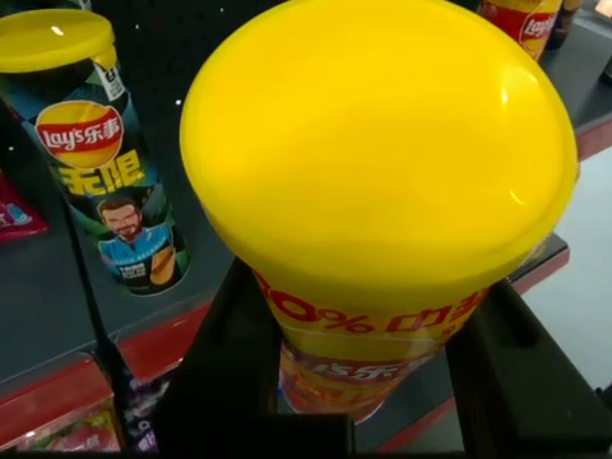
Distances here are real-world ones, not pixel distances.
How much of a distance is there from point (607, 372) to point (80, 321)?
1.51m

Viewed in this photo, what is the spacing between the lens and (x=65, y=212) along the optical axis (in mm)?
425

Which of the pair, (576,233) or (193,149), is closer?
(193,149)

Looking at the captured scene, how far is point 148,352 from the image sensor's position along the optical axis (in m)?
0.33

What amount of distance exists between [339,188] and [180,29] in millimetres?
522

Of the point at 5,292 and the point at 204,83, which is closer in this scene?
the point at 204,83

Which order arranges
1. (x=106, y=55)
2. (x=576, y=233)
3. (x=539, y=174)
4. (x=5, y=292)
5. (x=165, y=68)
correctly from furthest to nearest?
(x=576, y=233) → (x=165, y=68) → (x=5, y=292) → (x=106, y=55) → (x=539, y=174)

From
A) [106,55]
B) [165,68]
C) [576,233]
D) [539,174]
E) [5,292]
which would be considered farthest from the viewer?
[576,233]

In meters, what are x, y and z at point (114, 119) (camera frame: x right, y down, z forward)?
(-0.112, -0.064, 0.247)

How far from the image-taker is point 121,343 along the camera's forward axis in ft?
1.06

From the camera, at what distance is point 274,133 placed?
6.4 cm

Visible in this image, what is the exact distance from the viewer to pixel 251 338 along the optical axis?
8.2 cm

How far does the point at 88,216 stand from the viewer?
285mm

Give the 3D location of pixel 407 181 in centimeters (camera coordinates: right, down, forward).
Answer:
(1.5, -0.7, 6.0)

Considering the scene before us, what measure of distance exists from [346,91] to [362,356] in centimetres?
5.0

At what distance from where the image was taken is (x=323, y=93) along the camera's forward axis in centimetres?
6.7

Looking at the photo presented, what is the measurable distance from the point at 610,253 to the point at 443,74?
1.91m

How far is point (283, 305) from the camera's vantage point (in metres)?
0.07

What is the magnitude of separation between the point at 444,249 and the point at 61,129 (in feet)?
0.80

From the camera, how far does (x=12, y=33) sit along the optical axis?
0.22 meters

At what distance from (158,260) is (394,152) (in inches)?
11.77

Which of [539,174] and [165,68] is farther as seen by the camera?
[165,68]

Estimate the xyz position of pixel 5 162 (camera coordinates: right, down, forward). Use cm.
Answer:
(-32.5, -7.3, 46.3)
